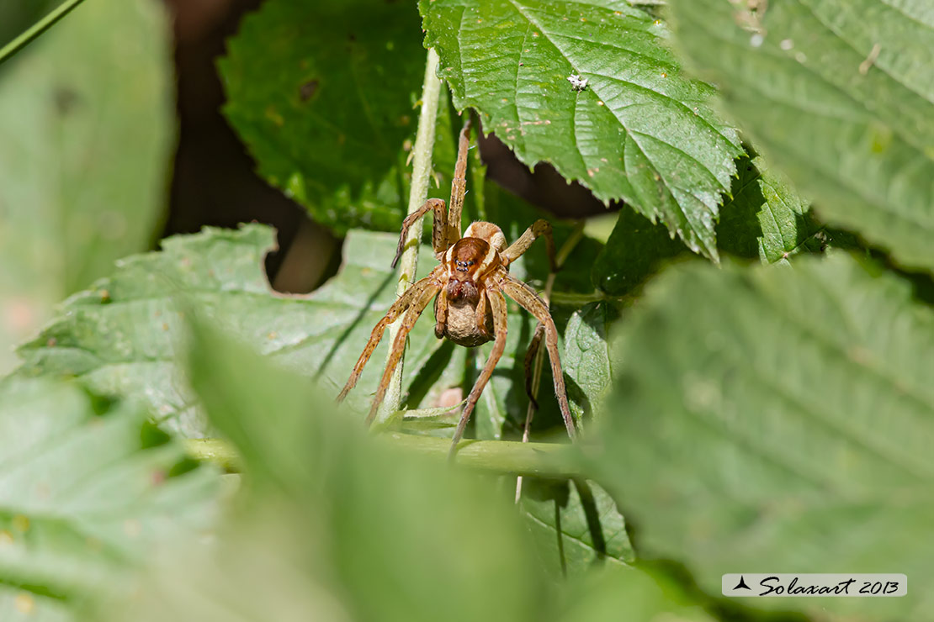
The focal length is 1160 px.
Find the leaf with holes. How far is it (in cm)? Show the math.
Pixel: (263, 318)
Opposite edges: (20, 348), (533, 329)
Span in the image = sqrt((533 - 20)^2 + (348 - 329)^2) = 513 px
True span ≈ 7.0 cm
Depth = focal length * true span / span in the image = 1160 * 7.0 / 513 = 15.8 cm
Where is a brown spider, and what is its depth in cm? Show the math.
Pixel: (466, 294)
Opposite edges: (452, 453), (469, 123)
Span in the image = sqrt((469 - 452)^2 + (453 - 123)^2) = 330 px
True span ≈ 4.2 cm
Depth = focal length * true span / span in the image = 1160 * 4.2 / 330 = 14.8 cm
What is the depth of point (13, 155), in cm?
19.7
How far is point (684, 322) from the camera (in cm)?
8.6
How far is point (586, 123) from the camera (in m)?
0.128
